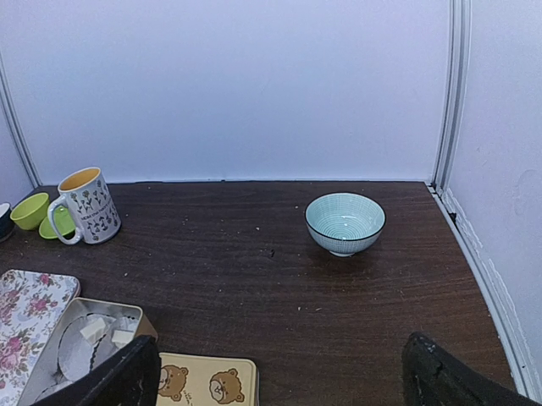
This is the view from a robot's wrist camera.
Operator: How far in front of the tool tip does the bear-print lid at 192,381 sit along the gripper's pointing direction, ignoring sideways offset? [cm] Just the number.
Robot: 8.7
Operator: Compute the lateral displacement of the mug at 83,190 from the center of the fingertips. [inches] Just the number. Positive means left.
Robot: 12.5
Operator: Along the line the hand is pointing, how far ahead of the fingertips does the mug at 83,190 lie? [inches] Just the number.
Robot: 12.2
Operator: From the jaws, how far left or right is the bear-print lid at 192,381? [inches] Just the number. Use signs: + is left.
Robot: 3.3
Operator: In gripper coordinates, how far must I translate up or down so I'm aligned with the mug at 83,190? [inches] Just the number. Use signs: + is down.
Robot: 2.3
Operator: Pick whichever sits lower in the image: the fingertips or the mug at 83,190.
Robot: the fingertips
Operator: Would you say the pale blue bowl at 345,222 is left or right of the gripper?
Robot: right
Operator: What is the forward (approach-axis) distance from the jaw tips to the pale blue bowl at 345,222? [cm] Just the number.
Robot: 31.2
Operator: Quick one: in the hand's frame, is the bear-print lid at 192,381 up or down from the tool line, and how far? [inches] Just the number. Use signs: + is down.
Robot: 6.9
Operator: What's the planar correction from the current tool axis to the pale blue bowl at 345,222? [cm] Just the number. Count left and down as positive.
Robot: (-10.2, 11.1)
